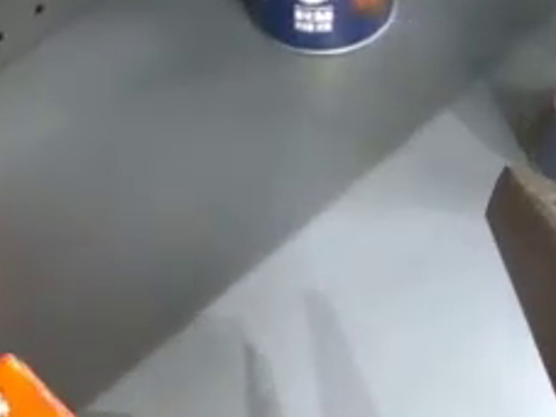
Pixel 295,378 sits 0.292m from the camera.
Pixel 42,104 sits 0.366m from the camera.
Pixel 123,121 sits 0.360m from the camera.
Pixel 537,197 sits 0.123m from the camera.
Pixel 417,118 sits 0.359m from the camera.
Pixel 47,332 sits 0.300m from the camera.
